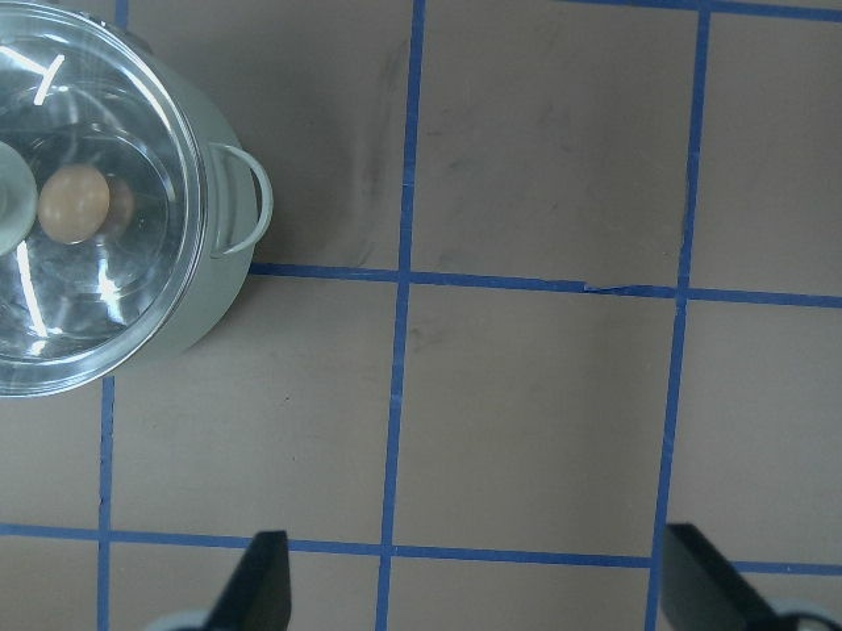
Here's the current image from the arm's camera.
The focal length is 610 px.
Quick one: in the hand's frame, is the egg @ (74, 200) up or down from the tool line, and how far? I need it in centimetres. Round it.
up: 11 centimetres
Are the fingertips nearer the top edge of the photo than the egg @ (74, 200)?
no
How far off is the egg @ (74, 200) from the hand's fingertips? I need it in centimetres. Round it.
40 centimetres
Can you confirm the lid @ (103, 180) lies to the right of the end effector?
no
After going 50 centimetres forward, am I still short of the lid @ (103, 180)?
no
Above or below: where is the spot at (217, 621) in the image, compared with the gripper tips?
below
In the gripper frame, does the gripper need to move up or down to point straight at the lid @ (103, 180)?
up
